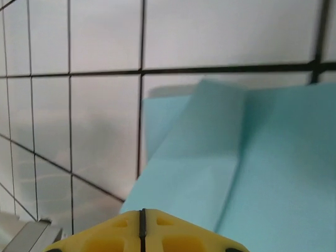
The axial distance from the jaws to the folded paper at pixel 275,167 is 1.0 in.
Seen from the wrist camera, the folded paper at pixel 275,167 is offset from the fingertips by 2.4 in to the right.
